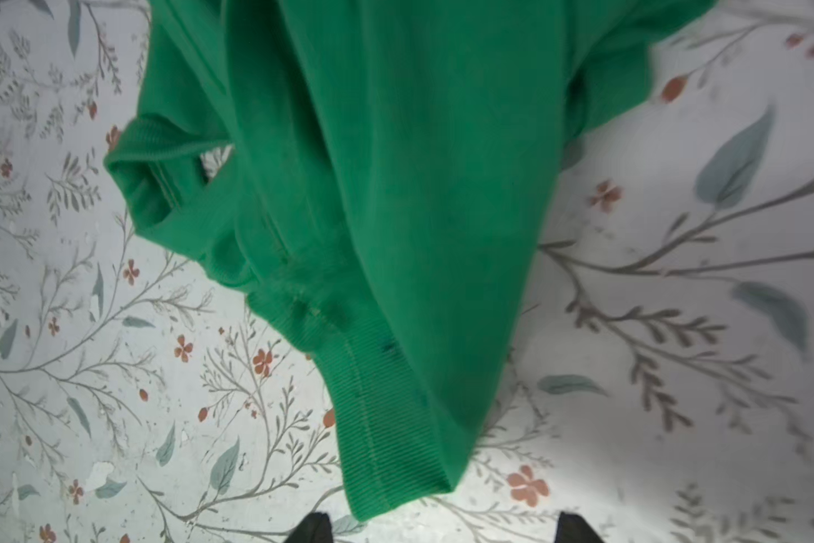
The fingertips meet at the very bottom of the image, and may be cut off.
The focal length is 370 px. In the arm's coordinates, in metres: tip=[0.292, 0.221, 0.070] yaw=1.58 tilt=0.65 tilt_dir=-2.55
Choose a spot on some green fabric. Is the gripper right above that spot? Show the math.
Green fabric: at (431, 73)
Where the gripper would land: (495, 470)
Offset right in the image ≈ 0.002 m
Offset up in the image ≈ 0.107 m
Image right, in the arm's axes = (cos(yaw), sin(yaw)) = (cos(1.58), sin(1.58)) = (-0.009, 1.000)
Image up, in the arm's axes = (-sin(yaw), cos(yaw)) = (-1.000, -0.009)
Move = offset right × image right + offset up × image up = 0.002 × (-0.009, 1.000) + 0.107 × (-1.000, -0.009) = (-0.107, 0.001) m
Goal = tip + move = (0.292, 0.221) + (-0.107, 0.001) = (0.185, 0.222) m
Distance to move = √((-0.107)² + 0.001²) = 0.107 m
Lined up (within 0.02 m)? 0.107 ≥ 0.02, so no
